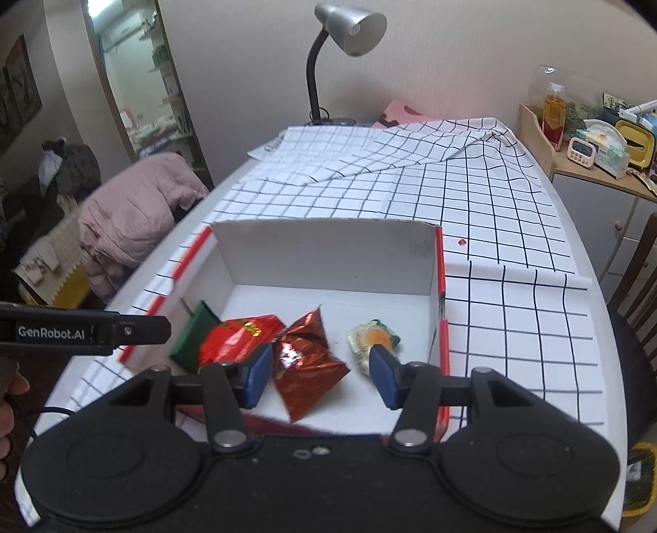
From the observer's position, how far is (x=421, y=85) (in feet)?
2.552

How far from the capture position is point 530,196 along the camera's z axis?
19.17 inches

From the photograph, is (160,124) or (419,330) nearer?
(419,330)

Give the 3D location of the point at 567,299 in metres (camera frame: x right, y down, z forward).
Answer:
(0.327, 0.029, 0.311)

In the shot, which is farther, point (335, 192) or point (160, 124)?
point (160, 124)

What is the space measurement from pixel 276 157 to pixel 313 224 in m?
0.511

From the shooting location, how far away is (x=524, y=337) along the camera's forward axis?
29.7 centimetres

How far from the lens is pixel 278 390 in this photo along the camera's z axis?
27.3 centimetres

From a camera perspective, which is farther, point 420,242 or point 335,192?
point 335,192

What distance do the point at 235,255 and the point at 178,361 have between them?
0.158m

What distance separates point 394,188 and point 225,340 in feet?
1.426

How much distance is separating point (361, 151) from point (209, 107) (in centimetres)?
76.3

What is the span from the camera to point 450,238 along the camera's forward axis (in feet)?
1.435

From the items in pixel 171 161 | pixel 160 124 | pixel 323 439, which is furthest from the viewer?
pixel 160 124

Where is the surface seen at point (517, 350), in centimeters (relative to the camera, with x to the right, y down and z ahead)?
(22.0, 8.1, 28.8)

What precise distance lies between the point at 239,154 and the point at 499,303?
1.156 m

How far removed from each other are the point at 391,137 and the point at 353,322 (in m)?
0.567

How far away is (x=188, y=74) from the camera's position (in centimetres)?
94.9

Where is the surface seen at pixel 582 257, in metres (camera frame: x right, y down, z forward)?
(0.418, -0.034, 0.359)

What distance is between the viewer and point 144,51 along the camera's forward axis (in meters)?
2.237

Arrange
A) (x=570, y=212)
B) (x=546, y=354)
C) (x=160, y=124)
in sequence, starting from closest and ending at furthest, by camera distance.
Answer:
(x=546, y=354) < (x=570, y=212) < (x=160, y=124)

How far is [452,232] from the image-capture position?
1.472ft

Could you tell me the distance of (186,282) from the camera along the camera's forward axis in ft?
1.058
